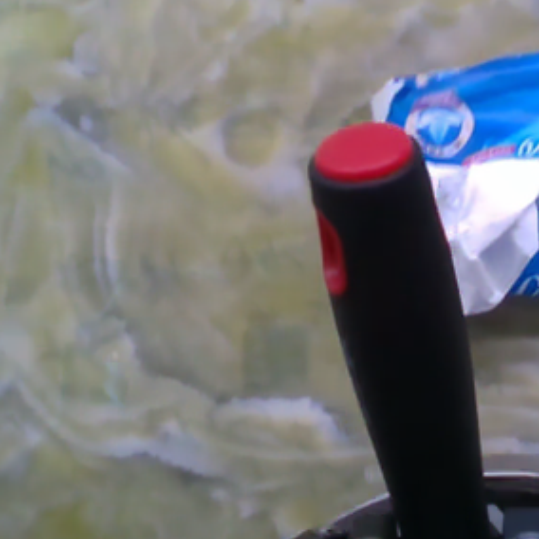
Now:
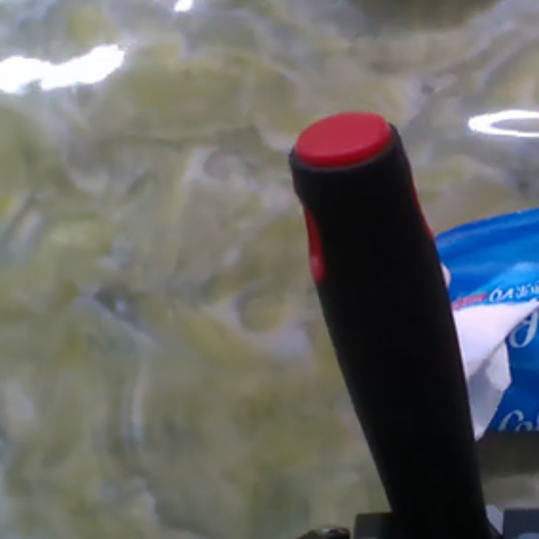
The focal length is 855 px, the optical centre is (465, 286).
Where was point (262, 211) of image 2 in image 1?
[251, 21]
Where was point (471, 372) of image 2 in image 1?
[498, 235]
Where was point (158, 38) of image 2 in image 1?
out of view
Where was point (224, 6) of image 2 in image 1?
out of view
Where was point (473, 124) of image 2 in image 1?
out of view
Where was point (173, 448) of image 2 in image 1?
[153, 288]
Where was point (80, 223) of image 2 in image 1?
[31, 20]
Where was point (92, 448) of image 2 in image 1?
[60, 283]
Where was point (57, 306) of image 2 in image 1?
[10, 119]
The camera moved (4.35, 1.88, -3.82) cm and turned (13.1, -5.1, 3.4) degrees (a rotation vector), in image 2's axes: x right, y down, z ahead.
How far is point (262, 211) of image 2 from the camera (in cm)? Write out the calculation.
In image 1: (251, 21)
Lens distortion: small
With the camera's turn undone = (251, 21) rotated by (-13.1, 5.1, -3.4) degrees = (329, 237)
Parallax in x = 329 − 262 = 67 px
Pixels from centre = 329 − 465 = -136 px
Depth = (focal length × move right − pixels from centre × move ahead) / parallax = (855 × 4.35 − (-136) × (-3.82)) / 67 = (3719.25 − 519.52) / 67 = 3199.73 / 67 = 47.8 cm
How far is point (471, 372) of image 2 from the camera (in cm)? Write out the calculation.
In image 1: (498, 235)
Lens distortion: small
With the camera's turn undone = (498, 235) rotated by (-13.1, 5.1, -3.4) degrees = (579, 428)
Parallax in x = 579 − 471 = 108 px
Pixels from centre = 579 − 465 = 114 px
Depth = (focal length × move right − pixels from centre × move ahead) / parallax = (855 × 4.35 − 114 × (-3.82)) / 108 = (3719.25 − (-435.48)) / 108 = 4154.73 / 108 = 38.5 cm
